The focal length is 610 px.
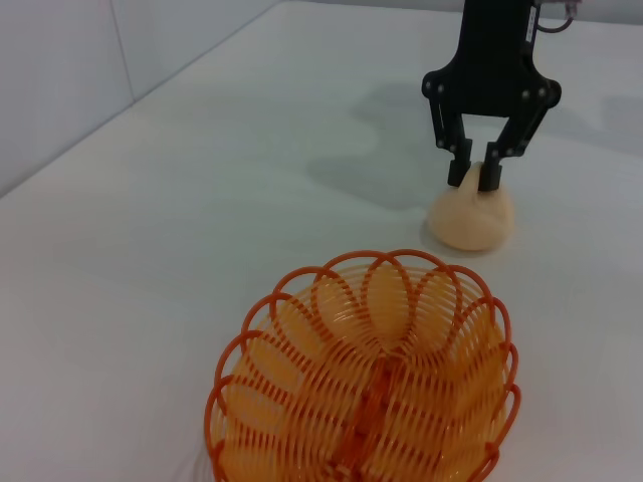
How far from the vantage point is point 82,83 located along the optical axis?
0.564 meters

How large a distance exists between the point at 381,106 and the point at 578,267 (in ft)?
0.916

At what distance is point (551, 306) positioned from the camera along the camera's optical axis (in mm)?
382

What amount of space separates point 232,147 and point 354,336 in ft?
0.924

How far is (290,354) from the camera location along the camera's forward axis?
0.316 metres

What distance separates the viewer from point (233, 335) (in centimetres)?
37.0

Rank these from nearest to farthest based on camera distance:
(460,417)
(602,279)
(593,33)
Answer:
(460,417), (602,279), (593,33)

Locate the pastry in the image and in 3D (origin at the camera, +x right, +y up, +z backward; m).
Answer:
(472, 220), at (0.107, 0.016, -0.415)

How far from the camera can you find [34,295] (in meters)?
0.405

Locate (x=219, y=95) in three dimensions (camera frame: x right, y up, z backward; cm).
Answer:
(-10.1, 15.7, -64.9)

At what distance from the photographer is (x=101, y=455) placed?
0.308m

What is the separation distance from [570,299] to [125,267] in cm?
29.4

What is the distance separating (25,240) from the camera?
0.453 meters

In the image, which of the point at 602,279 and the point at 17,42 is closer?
the point at 602,279

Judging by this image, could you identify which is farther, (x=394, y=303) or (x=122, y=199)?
(x=122, y=199)

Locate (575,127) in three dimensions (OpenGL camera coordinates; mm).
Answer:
(240, 108, -569)

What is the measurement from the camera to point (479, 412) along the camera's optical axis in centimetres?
27.7

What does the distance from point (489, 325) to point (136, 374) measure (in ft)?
0.642
